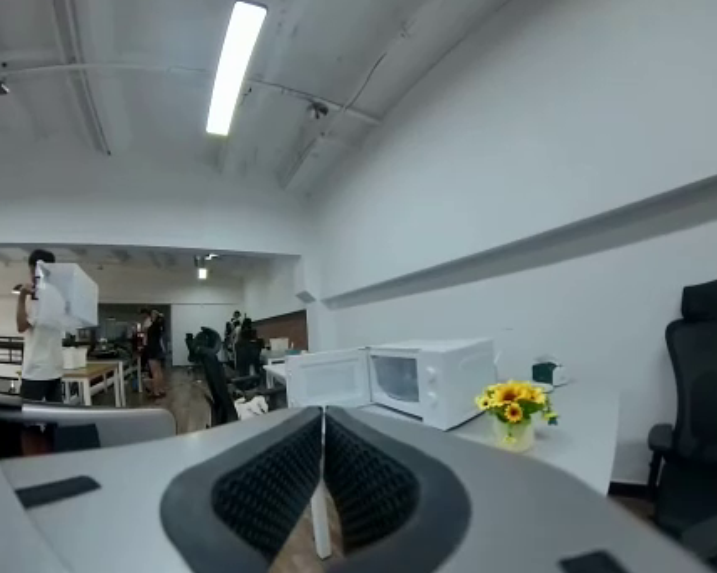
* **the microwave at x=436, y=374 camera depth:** 75.7cm.
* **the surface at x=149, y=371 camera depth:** 339.4cm.
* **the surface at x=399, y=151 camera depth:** 212.6cm.
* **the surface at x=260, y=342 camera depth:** 343.0cm.
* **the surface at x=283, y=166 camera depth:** 315.6cm.
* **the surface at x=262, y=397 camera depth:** 156.6cm.
